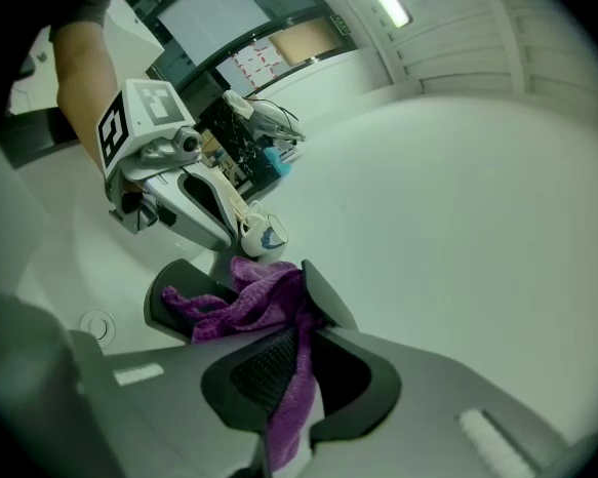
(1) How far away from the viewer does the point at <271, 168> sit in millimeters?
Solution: about 783 mm
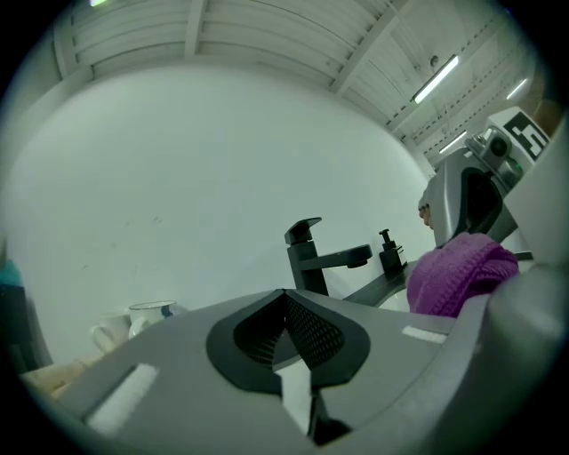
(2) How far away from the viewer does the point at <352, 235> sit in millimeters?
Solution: about 386 mm
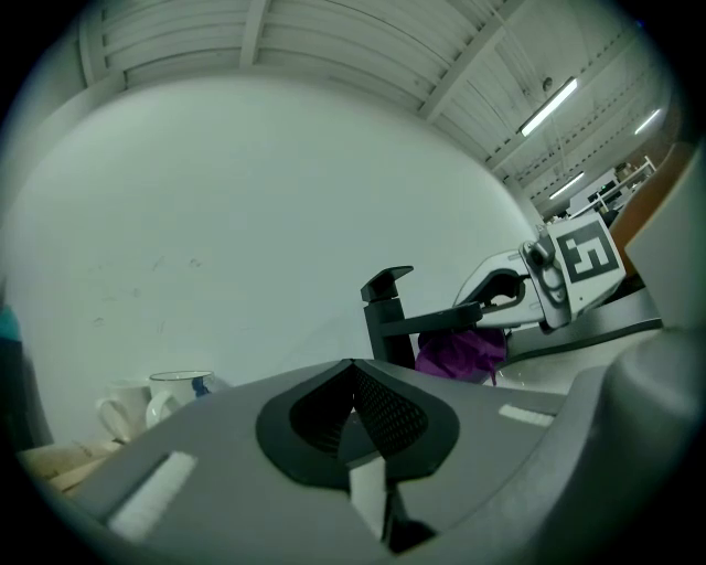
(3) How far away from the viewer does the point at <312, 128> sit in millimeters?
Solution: about 447 mm
